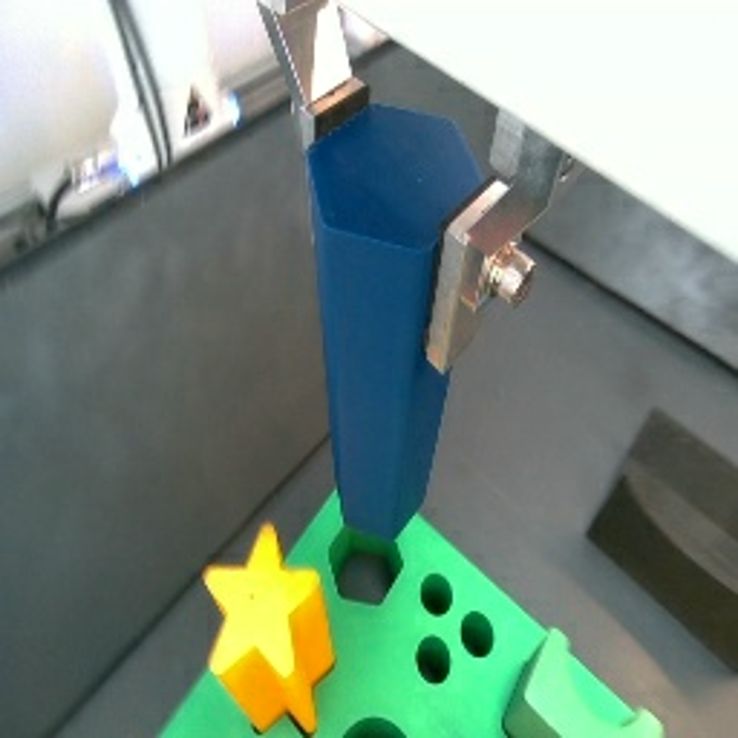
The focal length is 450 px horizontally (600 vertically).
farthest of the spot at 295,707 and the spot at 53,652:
the spot at 53,652
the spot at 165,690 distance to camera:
32.6 centimeters
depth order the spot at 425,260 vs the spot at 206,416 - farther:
the spot at 206,416
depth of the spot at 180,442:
35.4 centimeters
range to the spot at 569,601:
35.1 centimeters
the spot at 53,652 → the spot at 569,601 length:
37.8 centimeters
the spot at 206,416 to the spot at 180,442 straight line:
2.5 centimeters
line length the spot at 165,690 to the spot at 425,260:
33.0 centimeters
